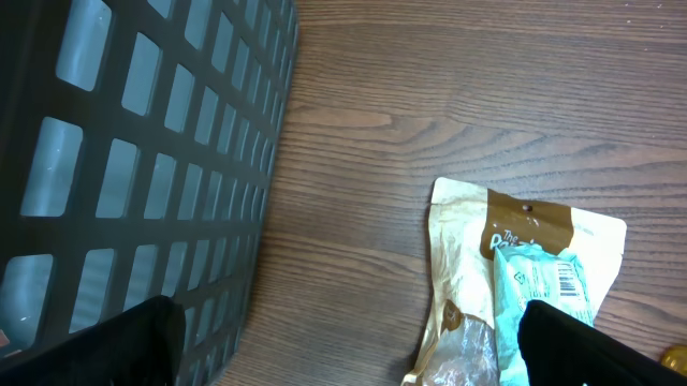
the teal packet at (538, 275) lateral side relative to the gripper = right
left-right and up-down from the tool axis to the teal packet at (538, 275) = 13.8 cm to the right, 8.8 cm down
